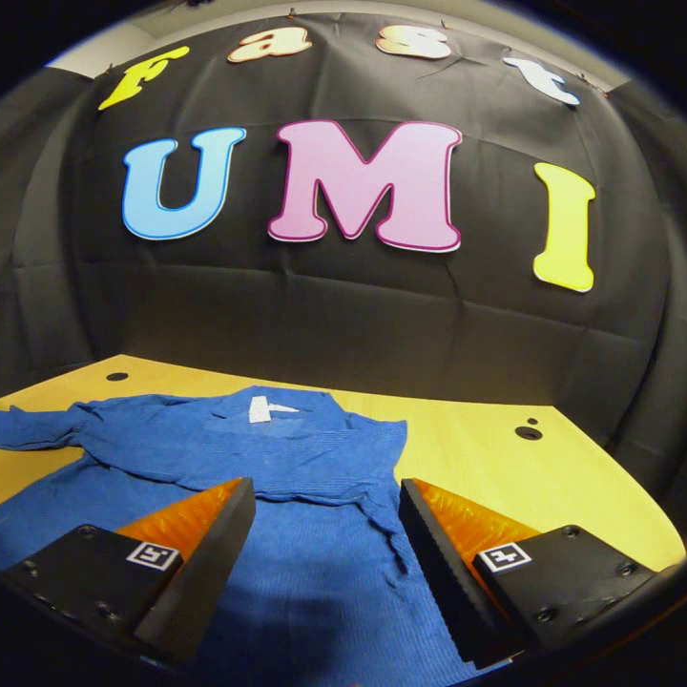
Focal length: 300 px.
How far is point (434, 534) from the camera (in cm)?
8.4
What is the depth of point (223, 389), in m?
0.578
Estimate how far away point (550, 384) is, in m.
0.538
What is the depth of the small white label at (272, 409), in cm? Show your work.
Actual span ≈ 8.0 cm
Edges: (249, 409), (298, 409)
Apparent span = 298 - 249 = 49 px
Distance from the camera = focal length * actual span / apparent span = 300 * 8.0 / 49 = 49.0 cm
